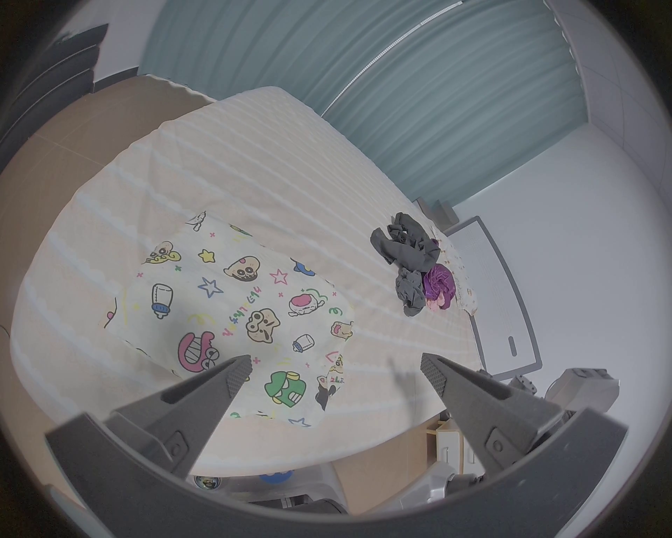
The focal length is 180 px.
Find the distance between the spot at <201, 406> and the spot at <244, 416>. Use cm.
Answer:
The distance is about 18.6 cm.
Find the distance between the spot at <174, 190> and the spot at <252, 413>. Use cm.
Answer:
The distance is about 35.5 cm.
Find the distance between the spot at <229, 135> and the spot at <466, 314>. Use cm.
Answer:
The distance is about 168.8 cm.
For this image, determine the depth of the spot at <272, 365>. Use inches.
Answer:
Roughly 8.1 in from the viewpoint.
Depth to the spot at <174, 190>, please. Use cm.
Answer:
Close to 22.7 cm.
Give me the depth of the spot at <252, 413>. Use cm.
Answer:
I'd estimate 17.0 cm.
